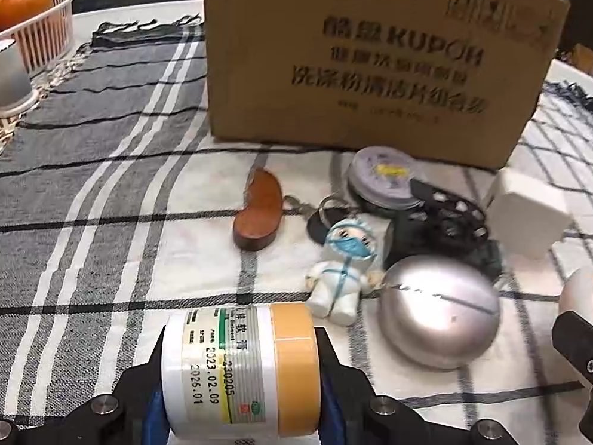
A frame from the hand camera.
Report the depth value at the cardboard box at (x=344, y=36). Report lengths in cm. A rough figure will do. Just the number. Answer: 18
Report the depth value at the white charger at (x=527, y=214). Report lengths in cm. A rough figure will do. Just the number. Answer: 17
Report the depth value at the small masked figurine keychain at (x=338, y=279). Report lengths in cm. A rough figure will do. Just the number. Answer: 16
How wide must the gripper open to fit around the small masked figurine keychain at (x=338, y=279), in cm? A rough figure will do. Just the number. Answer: 3
